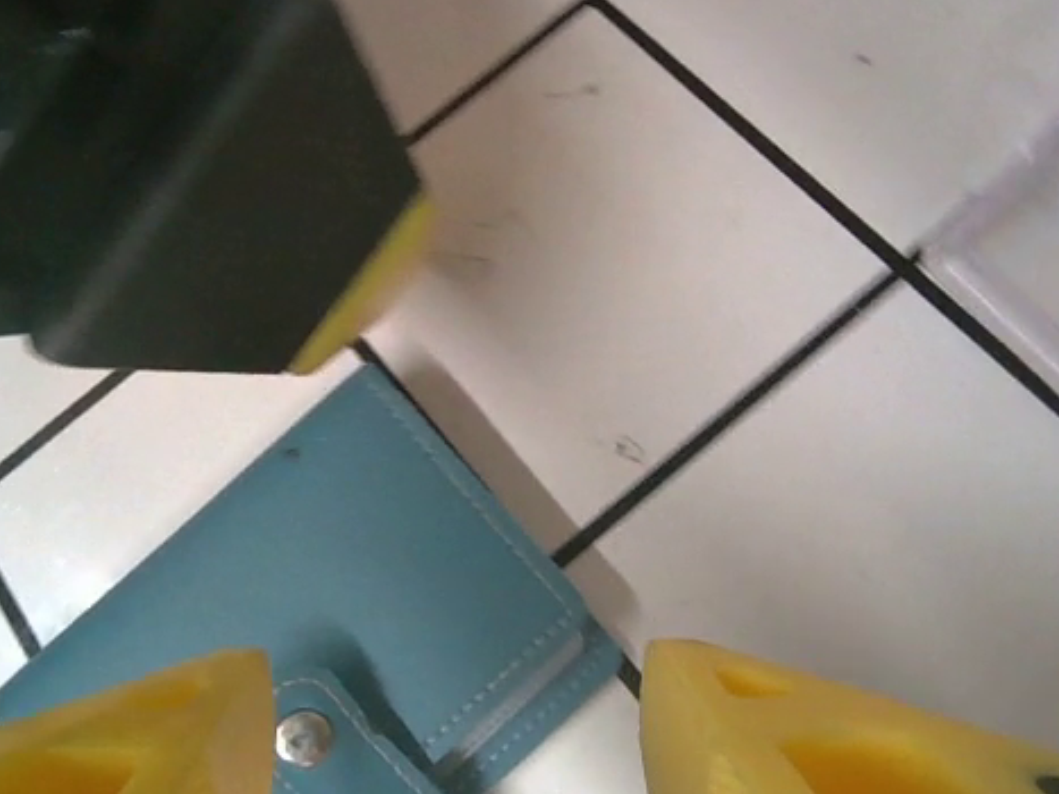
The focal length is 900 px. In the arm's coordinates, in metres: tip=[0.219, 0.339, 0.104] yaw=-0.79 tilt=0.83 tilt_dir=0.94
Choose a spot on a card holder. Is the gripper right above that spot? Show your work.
Card holder: at (427, 643)
Going straight down, the gripper lands at: (527, 690)
Offset right in the picture ≈ -0.018 m
Offset up in the picture ≈ 0.009 m
Picture right, in the arm's axes = (cos(yaw), sin(yaw)) = (cos(-0.79), sin(-0.79)) = (0.704, -0.710)
Picture up, in the arm's axes = (-sin(yaw), cos(yaw)) = (0.710, 0.704)
Move = offset right × picture right + offset up × picture up = -0.018 × (0.704, -0.710) + 0.009 × (0.710, 0.704) = (-0.006, 0.019) m
Goal = tip + move = (0.219, 0.339) + (-0.006, 0.019) = (0.213, 0.358) m
Distance to move = √((-0.006)² + 0.019²) = 0.01992 m
Lined up (within 0.02 m)? 0.01992 < 0.02, so yes
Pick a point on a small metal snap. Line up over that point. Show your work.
Small metal snap: at (307, 733)
Going straight down, the gripper lands at: (527, 690)
Offset right in the picture ≈ -0.039 m
Offset up in the picture ≈ -0.007 m
Picture right, in the arm's axes = (cos(yaw), sin(yaw)) = (cos(-0.79), sin(-0.79)) = (0.704, -0.710)
Picture up, in the arm's axes = (-sin(yaw), cos(yaw)) = (0.710, 0.704)
Move = offset right × picture right + offset up × picture up = -0.039 × (0.704, -0.710) + (-0.007) × (0.710, 0.704) = (-0.032, 0.023) m
Goal = tip + move = (0.219, 0.339) + (-0.032, 0.023) = (0.187, 0.362) m
Distance to move = √((-0.032)² + 0.023²) = 0.039 m
Lined up before moving (within 0.02 m)? 0.039 ≥ 0.02, so no
